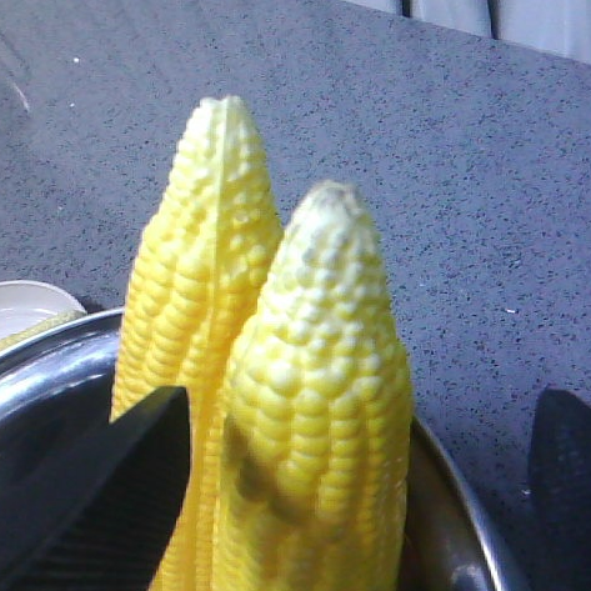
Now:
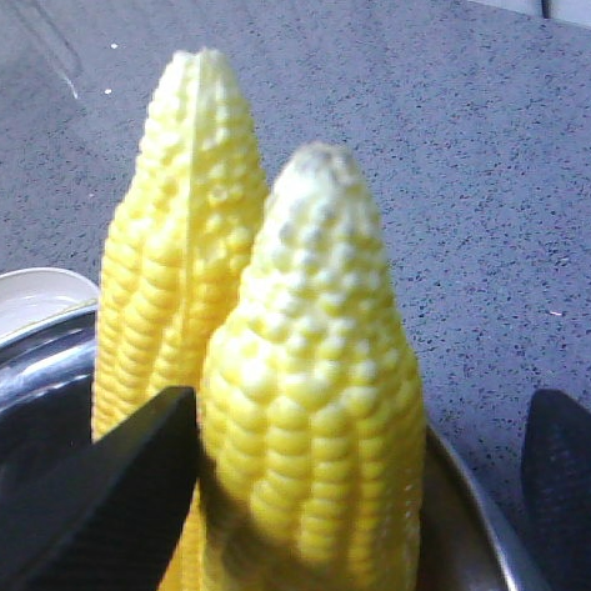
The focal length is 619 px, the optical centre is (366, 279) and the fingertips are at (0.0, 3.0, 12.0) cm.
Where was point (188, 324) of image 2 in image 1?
[214, 329]
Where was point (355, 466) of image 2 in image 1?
[364, 442]
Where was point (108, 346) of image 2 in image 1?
[136, 352]
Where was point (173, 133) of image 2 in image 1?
[203, 167]
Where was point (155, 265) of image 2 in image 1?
[186, 280]
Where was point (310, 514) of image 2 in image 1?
[328, 485]
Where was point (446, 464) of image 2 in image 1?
[426, 443]
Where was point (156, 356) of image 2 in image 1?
[184, 359]
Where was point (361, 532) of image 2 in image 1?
[367, 497]
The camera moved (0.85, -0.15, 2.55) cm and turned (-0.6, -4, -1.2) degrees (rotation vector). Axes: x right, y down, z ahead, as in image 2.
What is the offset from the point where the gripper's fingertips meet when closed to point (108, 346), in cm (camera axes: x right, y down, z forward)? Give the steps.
Same point in image 1: (136, 352)
Lens distortion: small
Corrected for the turn = (136, 352) rotated by (0.6, 4, 1.2) degrees = (183, 340)
Disparity in x = 183 - 108 = 75 px
Pixels from centre = 183 - 366 = -183 px
Depth = (focal length * move right - pixels from centre * move ahead) / disparity = (619 * 0.85 - (-183) * 2.55) / 75 = (526.15 - (-466.65)) / 75 = 992.8 / 75 = 13.2 cm
Right of the camera = (x - centre x) * depth / focal length = (108 - 366) * 13.2 / 619 = -5.5 cm
Down from the camera = (y - centre y) * depth / focal length = (346 - 279) * 13.2 / 619 = 1.4 cm
From the fingertips = (right, down, depth) - fingertips = (-5.5, 1.4, 13.2) - (0.0, 3.0, 12.0) = (-5.5, -1.6, 1.2) cm
Between the fingers? no
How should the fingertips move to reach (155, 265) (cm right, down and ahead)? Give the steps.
Same point in image 1: (186, 280)
Lens distortion: small
Corrected for the turn = (186, 280) rotated by (0.6, 4, 1.2) degrees = (232, 270)
Disparity in x = 232 - 155 = 77 px
Pixels from centre = 232 - 366 = -134 px
Depth = (focal length * move right - pixels from centre * move ahead) / disparity = (619 * 0.85 - (-134) * 2.55) / 77 = (526.15 - (-341.7)) / 77 = 867.85 / 77 = 11.3 cm
Right of the camera = (x - centre x) * depth / focal length = (155 - 366) * 11.3 / 619 = -3.9 cm
Down from the camera = (y - centre y) * depth / focal length = (265 - 279) * 11.3 / 619 = -0.3 cm
From the fingertips = (right, down, depth) - fingertips = (-3.9, -0.3, 11.3) - (0.0, 3.0, 12.0) = (-3.9, -3.3, -0.7) cm
Between the fingers? no
